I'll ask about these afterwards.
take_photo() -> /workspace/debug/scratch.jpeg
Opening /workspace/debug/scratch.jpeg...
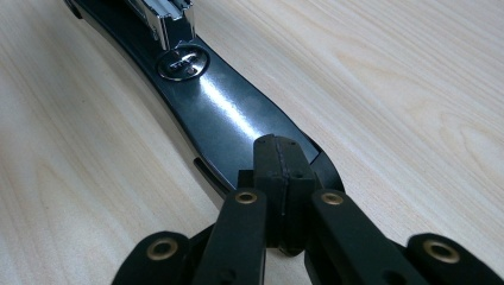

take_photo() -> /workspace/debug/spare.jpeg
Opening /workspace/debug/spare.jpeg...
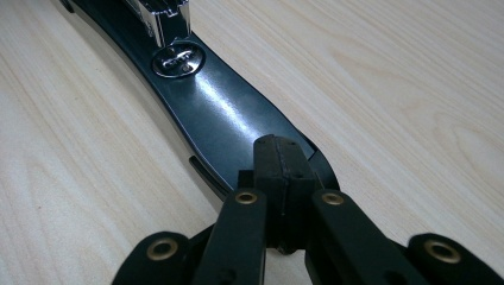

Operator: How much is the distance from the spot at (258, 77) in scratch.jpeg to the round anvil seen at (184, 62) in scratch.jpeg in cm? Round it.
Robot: ~5 centimetres
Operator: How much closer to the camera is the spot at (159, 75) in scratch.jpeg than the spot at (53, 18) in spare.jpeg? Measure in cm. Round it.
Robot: 3 centimetres
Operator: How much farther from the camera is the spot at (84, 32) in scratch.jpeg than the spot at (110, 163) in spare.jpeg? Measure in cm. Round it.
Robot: 4 centimetres
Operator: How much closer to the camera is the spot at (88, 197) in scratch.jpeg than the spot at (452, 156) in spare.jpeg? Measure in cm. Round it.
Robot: 3 centimetres
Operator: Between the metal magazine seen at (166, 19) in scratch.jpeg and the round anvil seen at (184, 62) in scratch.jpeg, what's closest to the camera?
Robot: The metal magazine
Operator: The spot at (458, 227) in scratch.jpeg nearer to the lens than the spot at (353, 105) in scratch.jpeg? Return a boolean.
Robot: True
